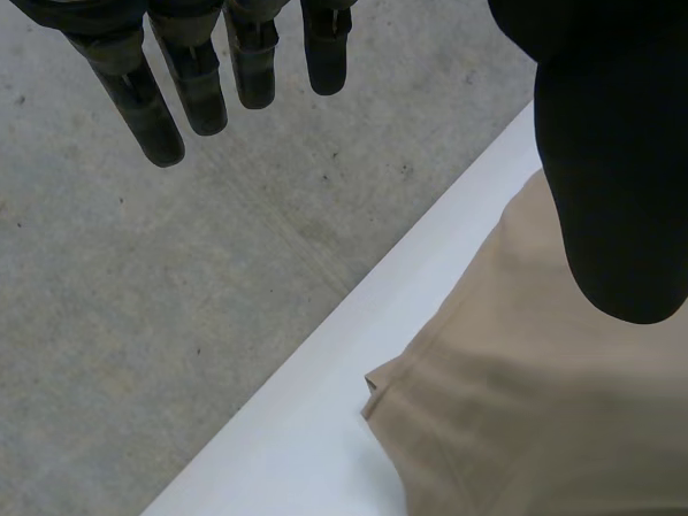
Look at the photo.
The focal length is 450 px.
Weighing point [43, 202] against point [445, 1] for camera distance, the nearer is point [43, 202].
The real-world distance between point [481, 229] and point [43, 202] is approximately 0.542m.
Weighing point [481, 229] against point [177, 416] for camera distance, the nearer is point [481, 229].
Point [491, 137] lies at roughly 0.787m from the camera.
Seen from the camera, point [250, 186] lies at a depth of 0.655m.
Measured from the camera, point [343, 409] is 0.393m away.
